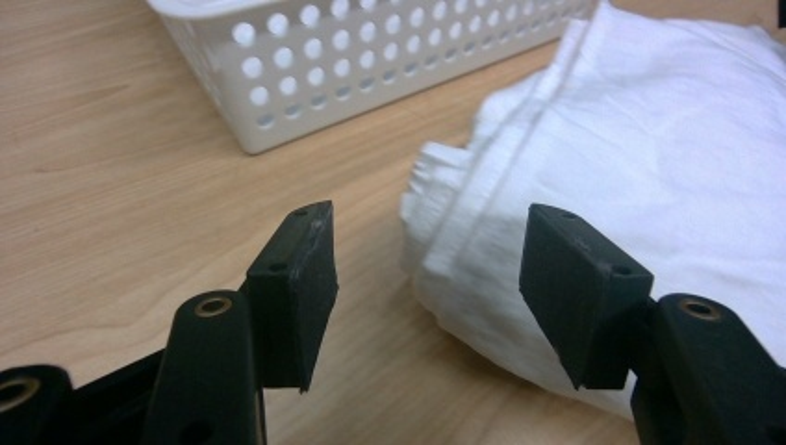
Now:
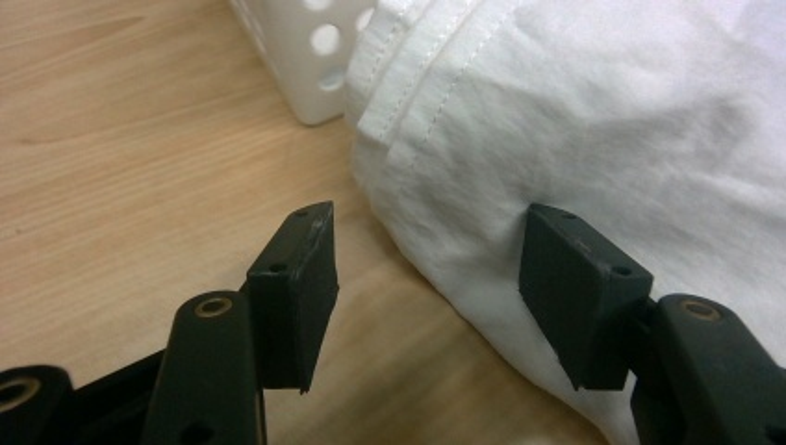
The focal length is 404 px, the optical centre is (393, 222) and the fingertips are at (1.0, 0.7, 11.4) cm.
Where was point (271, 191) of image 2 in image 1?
[224, 197]
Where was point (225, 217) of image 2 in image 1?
[191, 215]
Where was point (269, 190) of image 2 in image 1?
[223, 196]
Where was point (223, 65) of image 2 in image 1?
[190, 116]
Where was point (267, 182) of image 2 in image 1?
[221, 192]
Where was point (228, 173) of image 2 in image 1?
[194, 186]
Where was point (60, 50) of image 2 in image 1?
[64, 109]
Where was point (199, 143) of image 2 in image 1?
[172, 168]
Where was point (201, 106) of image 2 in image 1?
[173, 144]
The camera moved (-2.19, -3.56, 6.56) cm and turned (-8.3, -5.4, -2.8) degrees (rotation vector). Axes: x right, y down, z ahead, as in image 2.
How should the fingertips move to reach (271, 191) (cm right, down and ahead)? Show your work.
In image 1: (224, 197)
Lens distortion: small
Corrected for the turn = (224, 197) rotated by (8.3, 5.4, 2.8) degrees = (267, 132)
Parallax in y = 132 − 191 = -59 px
Pixels from centre = 132 − 222 = -90 px
Depth = (focal length × move down − pixels from centre × move ahead) / parallax = (404 × (-3.56) − (-90) × 6.56) / (-59) = (-1438.24 − (-590.4)) / (-59) = -847.84 / (-59) = 14.4 cm
Right of the camera = (x − centre x) × depth / focal length = (271 − 393) × 14.4 / 404 = -4.3 cm
Down from the camera = (y − centre y) × depth / focal length = (191 − 222) × 14.4 / 404 = -1.1 cm
Offset = (right, down, depth) − fingertips = (-4.3, -1.1, 14.4) − (1.0, 0.7, 11.4) = (-5.3, -1.8, 3.0) cm
Between the fingers? no
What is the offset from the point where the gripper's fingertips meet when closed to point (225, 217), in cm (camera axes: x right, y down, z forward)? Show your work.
In image 1: (191, 215)
Lens distortion: small
Corrected for the turn = (191, 215) rotated by (8.3, 5.4, 2.8) degrees = (236, 149)
Parallax in y = 149 − 217 = -68 px
Pixels from centre = 149 − 222 = -73 px
Depth = (focal length × move down − pixels from centre × move ahead) / parallax = (404 × (-3.56) − (-73) × 6.56) / (-68) = (-1438.24 − (-478.88)) / (-68) = -959.36 / (-68) = 14.1 cm
Right of the camera = (x − centre x) × depth / focal length = (225 − 393) × 14.1 / 404 = -5.9 cm
Down from the camera = (y − centre y) × depth / focal length = (217 − 222) × 14.1 / 404 = -0.2 cm
Offset = (right, down, depth) − fingertips = (-5.9, -0.2, 14.1) − (1.0, 0.7, 11.4) = (-6.9, -0.9, 2.7) cm
Between the fingers? no
